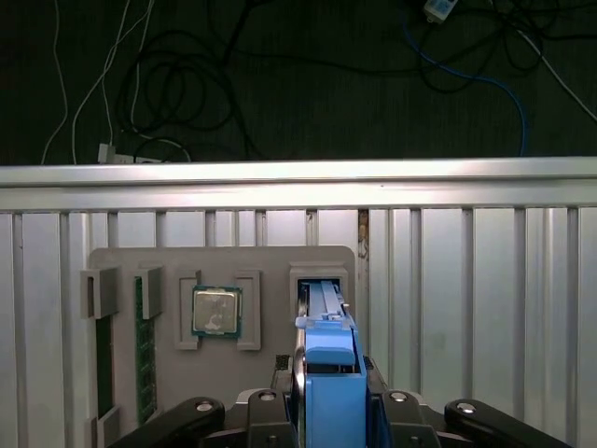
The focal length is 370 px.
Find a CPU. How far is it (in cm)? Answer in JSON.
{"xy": [216, 311], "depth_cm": 27.0}
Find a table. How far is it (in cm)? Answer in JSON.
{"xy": [465, 280], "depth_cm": 28.4}
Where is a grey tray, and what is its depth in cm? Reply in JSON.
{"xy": [270, 267], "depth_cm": 27.9}
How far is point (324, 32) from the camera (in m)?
1.114
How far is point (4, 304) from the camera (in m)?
0.298
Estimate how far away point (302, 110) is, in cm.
112.1
